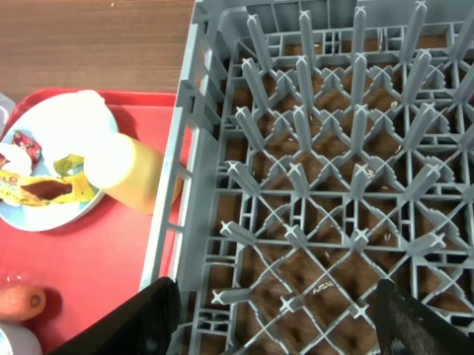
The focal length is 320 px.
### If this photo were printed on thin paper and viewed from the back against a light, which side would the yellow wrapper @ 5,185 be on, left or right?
right

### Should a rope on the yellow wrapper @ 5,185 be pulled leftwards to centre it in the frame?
no

